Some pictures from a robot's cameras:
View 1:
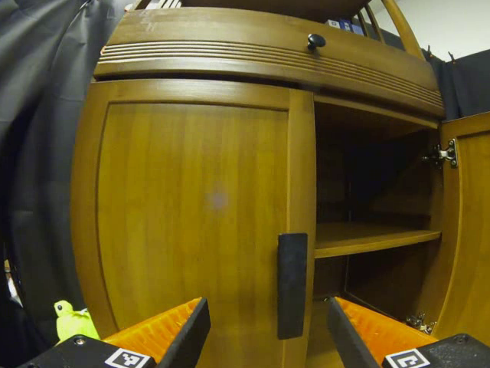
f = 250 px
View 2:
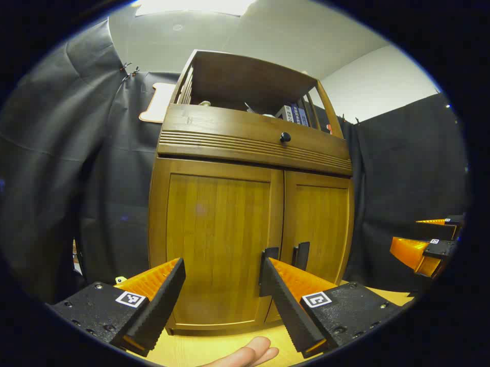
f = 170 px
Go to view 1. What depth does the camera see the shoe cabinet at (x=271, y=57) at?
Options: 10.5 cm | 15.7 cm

15.7 cm

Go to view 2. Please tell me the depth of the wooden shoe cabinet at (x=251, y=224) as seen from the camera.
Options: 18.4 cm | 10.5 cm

18.4 cm

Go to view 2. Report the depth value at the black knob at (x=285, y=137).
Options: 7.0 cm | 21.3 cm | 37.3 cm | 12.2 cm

21.3 cm

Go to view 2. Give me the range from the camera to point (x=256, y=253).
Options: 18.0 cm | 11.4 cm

18.0 cm

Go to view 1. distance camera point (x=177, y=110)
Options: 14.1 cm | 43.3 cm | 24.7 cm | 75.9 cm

14.1 cm

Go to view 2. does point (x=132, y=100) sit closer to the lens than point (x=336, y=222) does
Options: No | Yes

No

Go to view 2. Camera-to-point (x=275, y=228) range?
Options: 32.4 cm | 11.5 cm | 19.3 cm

19.3 cm

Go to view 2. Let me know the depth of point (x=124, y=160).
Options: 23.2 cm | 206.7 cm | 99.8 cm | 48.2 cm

48.2 cm

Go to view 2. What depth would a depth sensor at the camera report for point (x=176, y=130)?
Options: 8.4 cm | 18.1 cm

18.1 cm

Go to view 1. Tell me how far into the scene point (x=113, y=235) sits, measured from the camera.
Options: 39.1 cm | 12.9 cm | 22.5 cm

12.9 cm

